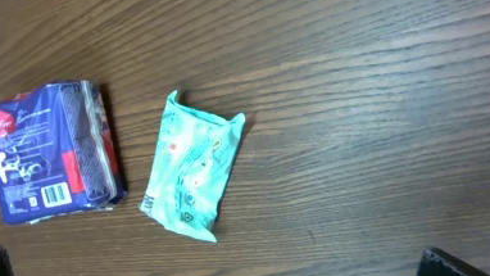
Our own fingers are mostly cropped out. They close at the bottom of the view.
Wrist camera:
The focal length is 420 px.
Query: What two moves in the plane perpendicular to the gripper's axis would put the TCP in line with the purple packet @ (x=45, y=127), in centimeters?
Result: Shift 15.4 cm left and 9.5 cm down.
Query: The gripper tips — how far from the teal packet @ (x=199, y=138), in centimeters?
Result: About 25.3 cm straight-line.
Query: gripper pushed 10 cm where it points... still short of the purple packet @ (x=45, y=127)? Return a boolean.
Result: true
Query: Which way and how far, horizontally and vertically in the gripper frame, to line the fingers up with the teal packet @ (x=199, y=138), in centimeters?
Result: Move 1.2 cm left and 8.9 cm down.
